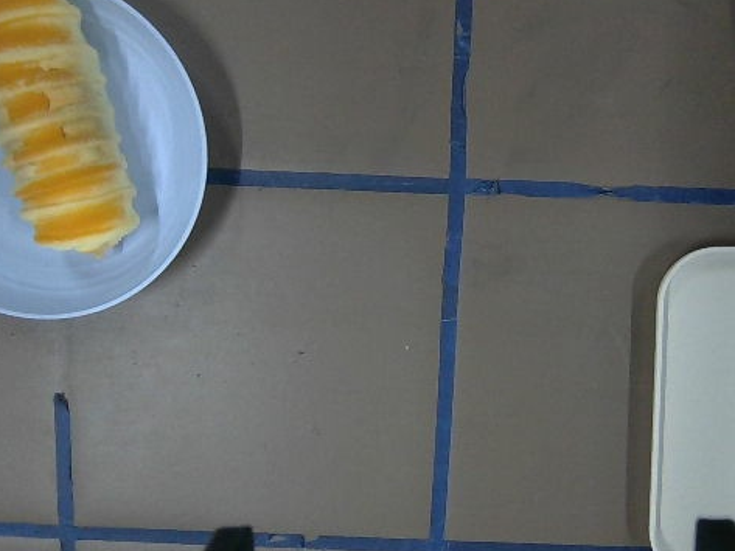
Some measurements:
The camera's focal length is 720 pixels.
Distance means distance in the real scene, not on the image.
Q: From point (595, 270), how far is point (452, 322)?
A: 9.5 centimeters.
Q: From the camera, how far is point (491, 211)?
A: 44.3 centimeters.
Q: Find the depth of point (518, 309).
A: 45.1 centimeters.
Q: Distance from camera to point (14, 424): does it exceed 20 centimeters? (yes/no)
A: Yes.
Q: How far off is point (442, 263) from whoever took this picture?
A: 45.0 centimeters.
